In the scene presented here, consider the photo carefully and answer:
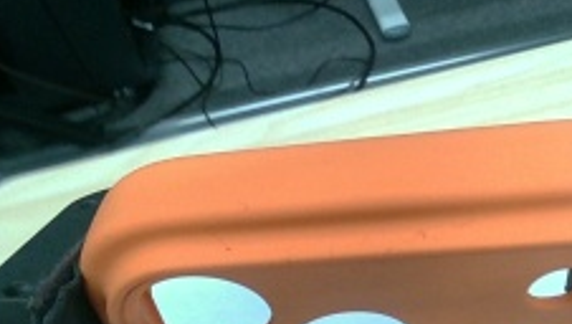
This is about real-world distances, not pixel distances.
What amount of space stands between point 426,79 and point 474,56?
1016 millimetres

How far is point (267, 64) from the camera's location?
1.387 m

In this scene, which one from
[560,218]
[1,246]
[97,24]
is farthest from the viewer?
[97,24]

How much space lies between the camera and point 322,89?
131.0cm

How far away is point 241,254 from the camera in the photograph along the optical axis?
60mm

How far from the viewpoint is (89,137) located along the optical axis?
4.187ft

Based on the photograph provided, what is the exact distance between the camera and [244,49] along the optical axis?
143.2 centimetres

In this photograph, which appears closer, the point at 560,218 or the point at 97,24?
the point at 560,218

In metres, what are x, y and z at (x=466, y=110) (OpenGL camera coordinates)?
(0.113, 0.032, -0.339)

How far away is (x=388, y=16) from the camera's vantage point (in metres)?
1.360

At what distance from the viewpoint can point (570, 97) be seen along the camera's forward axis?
0.330 metres

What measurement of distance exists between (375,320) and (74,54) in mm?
1170

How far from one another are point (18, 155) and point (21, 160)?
0.69 inches

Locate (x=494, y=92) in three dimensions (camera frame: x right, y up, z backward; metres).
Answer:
(0.132, 0.044, -0.342)

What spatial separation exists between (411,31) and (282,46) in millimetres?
327

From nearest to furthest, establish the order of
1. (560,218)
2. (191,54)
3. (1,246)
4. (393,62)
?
(560,218)
(1,246)
(393,62)
(191,54)

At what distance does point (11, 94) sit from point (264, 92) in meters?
0.570

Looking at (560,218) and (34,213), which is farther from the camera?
(34,213)

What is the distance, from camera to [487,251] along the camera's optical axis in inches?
2.27

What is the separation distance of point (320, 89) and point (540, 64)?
97.1cm

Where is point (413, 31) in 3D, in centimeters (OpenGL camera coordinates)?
(32.0, 32.5, -137.1)

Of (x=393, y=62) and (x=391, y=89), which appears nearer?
(x=391, y=89)

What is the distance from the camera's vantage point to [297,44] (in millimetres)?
1410
